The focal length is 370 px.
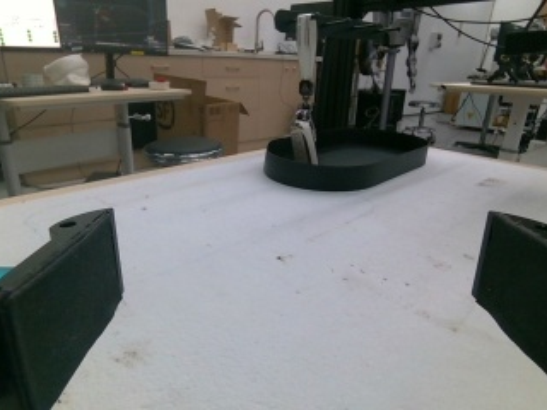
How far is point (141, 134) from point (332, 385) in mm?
2361

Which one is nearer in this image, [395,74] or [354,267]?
[354,267]

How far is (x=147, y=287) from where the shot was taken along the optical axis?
234 mm

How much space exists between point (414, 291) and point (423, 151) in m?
0.338

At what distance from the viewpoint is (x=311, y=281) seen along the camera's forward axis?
0.250 m

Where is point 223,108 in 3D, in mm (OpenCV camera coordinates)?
(-311, -591, 2264)

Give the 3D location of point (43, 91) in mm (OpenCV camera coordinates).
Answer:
(-838, -414, 1313)

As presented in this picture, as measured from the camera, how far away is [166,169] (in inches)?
19.05

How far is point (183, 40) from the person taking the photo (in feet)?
9.023

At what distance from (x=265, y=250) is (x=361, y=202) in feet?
0.501

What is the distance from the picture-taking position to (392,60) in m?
3.282

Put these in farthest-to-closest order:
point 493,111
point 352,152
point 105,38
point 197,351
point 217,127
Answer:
point 493,111, point 217,127, point 105,38, point 352,152, point 197,351

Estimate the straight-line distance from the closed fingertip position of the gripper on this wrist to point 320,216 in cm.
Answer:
24.6

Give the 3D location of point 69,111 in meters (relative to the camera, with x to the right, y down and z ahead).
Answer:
(-1.186, -0.541, 2.100)

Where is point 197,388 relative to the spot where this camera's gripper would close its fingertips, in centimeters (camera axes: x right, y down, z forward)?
(-3.9, 7.5, 5.0)

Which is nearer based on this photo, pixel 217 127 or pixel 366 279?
pixel 366 279

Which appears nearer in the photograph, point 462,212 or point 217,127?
point 462,212

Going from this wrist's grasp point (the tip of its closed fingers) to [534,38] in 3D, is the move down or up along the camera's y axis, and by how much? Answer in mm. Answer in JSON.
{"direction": "up", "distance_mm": 187}

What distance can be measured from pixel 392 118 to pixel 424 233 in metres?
3.700

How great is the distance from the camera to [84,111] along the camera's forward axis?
2.102 m

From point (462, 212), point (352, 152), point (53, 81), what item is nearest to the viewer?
point (462, 212)

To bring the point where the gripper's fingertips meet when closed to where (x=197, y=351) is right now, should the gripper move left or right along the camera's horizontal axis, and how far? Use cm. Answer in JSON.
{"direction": "left", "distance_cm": 4.4}

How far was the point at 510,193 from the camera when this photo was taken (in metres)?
0.446

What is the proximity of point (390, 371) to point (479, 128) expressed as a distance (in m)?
4.046

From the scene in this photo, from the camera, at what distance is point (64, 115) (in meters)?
2.090

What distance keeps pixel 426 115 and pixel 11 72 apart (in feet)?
11.851

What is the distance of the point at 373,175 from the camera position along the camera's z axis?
17.31 inches
